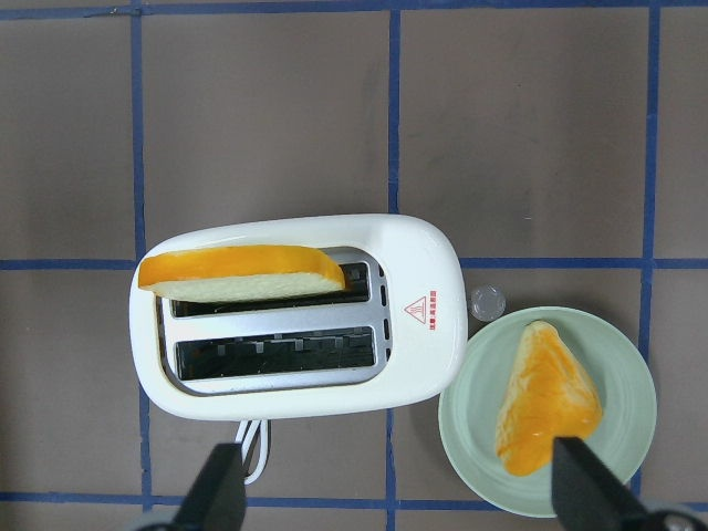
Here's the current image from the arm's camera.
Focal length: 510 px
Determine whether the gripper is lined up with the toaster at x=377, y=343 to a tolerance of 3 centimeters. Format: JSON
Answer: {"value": true}
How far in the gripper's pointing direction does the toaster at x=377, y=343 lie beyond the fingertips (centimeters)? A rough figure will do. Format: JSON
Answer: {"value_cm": 17}
